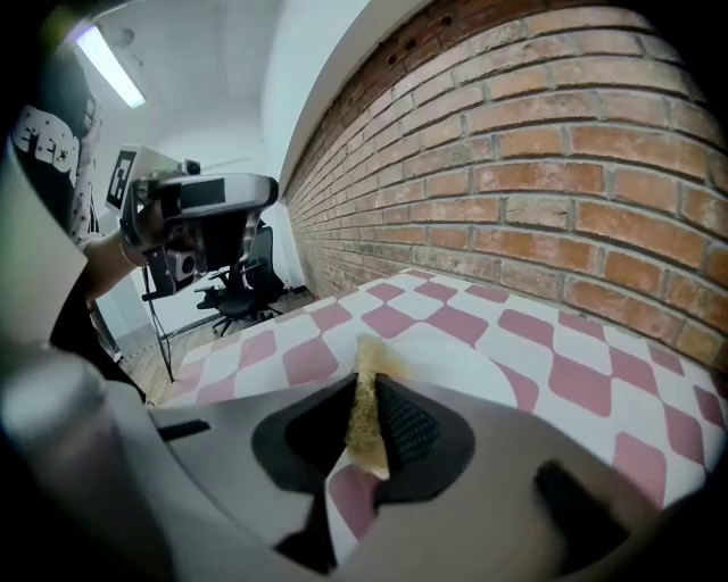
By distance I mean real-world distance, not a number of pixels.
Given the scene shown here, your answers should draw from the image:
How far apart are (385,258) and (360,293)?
283 mm

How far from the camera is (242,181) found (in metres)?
0.100

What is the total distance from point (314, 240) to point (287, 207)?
1287 mm

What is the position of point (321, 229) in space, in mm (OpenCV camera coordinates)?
(-332, -461, 1144)

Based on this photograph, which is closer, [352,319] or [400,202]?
[352,319]

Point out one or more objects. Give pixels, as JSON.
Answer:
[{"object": "brick wall", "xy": [546, 171]}]

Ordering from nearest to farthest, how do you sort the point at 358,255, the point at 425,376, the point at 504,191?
the point at 425,376, the point at 504,191, the point at 358,255

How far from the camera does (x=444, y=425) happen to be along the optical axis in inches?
1.93

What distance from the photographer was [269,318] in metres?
1.676

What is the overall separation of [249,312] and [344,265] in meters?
1.027

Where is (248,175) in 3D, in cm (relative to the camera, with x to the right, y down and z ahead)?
(-9.3, -9.2, 10.0)

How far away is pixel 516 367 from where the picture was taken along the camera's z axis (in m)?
0.146

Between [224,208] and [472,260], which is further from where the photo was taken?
[472,260]

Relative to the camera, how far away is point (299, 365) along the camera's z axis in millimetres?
209

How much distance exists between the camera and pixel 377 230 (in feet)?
1.998

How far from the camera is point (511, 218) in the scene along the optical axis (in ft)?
0.791

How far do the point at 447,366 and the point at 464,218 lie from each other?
1.025 ft

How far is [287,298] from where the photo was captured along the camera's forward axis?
2.455m
